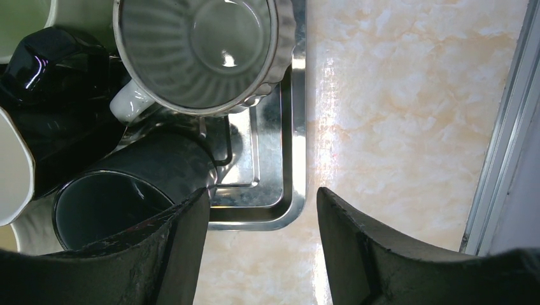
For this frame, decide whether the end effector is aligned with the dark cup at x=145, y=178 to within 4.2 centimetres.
no
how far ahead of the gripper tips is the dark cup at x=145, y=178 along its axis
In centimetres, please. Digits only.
1.3
